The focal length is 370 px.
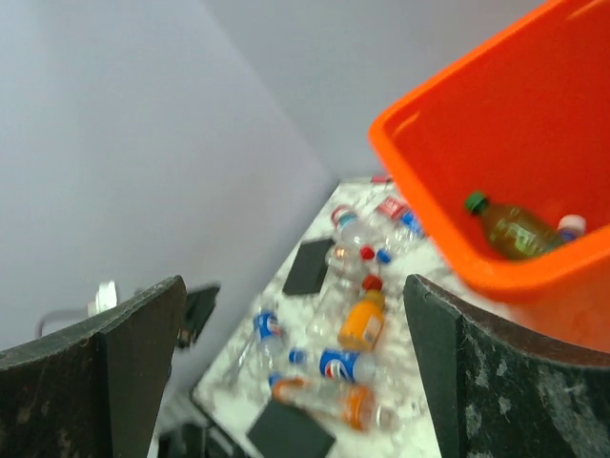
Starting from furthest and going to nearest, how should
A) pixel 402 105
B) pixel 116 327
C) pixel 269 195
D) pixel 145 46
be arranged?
pixel 269 195, pixel 145 46, pixel 402 105, pixel 116 327

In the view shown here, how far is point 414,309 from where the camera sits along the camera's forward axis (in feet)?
0.444

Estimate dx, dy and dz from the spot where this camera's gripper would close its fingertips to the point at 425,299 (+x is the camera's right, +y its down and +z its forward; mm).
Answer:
(44, 3, -27)

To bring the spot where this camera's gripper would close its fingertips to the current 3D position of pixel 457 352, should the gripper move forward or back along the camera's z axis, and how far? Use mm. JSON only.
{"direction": "back", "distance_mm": 53}

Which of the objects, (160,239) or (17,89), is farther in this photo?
(160,239)

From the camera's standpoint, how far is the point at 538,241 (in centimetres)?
39.7

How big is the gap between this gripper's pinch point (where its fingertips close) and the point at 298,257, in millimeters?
821

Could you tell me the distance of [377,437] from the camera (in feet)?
1.875

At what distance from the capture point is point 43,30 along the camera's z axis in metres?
0.701

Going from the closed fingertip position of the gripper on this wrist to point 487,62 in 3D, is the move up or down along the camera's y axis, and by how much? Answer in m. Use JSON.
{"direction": "up", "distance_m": 0.202}

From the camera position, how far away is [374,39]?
28.72 inches

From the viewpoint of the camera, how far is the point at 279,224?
1.079m

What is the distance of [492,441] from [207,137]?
0.934 metres

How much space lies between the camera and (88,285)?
778mm

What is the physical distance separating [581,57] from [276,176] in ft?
2.521

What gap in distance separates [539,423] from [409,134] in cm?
40.0

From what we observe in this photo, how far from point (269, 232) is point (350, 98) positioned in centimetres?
41.7

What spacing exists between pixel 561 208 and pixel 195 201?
747 millimetres

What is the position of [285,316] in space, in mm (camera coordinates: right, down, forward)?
(-53, 200, 885)

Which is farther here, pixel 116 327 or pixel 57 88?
pixel 57 88

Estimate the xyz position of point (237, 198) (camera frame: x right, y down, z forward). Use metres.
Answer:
(-0.185, -0.087, 0.989)

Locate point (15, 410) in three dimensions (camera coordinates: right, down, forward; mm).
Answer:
(-51, 31, 64)

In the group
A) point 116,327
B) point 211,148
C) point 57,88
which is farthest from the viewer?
point 211,148

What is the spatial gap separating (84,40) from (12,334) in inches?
23.32

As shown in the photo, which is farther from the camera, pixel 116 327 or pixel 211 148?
pixel 211 148

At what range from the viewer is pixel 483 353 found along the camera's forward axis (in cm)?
8.1

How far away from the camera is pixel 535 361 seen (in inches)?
2.46
